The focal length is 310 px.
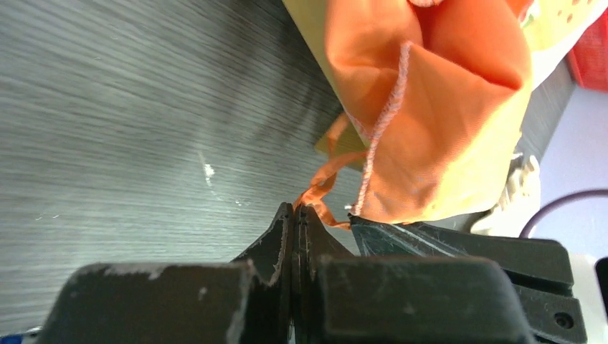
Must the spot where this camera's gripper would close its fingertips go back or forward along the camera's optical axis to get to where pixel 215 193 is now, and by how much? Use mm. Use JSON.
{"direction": "forward", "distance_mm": 46}

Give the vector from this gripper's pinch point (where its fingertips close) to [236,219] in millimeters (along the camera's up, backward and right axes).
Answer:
(-14, -63, -43)

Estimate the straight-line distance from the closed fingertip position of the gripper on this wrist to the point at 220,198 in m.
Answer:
0.071

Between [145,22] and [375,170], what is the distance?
0.410 feet

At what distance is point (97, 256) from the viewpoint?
0.162 meters

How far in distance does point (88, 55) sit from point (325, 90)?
144mm

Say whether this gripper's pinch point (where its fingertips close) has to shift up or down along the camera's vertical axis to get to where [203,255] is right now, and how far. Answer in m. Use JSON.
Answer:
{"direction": "down", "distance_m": 0.037}

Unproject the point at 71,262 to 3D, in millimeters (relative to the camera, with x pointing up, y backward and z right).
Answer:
(-46, -155, -118)

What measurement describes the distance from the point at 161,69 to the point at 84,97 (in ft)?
0.119

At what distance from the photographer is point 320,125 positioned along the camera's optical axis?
234 millimetres

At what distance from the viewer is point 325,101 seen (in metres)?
0.230

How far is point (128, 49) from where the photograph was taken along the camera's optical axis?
5.56 inches

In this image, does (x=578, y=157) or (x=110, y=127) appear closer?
(x=110, y=127)

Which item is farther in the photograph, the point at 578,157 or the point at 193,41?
the point at 578,157

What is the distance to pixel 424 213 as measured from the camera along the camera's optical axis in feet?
0.339

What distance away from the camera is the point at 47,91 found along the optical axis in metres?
0.128

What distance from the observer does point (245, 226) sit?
0.219 meters

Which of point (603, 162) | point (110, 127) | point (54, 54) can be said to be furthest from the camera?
point (603, 162)

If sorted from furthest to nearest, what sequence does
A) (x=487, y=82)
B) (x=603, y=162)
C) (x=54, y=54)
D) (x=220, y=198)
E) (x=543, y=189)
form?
(x=543, y=189) > (x=603, y=162) > (x=220, y=198) > (x=54, y=54) > (x=487, y=82)

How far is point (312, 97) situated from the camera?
0.220 m

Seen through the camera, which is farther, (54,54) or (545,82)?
(545,82)

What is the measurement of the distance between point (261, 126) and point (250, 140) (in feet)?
0.038

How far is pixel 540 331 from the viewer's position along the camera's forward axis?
3.0cm

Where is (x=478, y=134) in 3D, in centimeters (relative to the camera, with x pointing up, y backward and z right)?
(1.0, -7.8, 4.5)

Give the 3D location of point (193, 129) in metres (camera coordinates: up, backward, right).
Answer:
(0.024, -0.173, -0.062)

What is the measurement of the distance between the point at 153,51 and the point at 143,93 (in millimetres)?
21
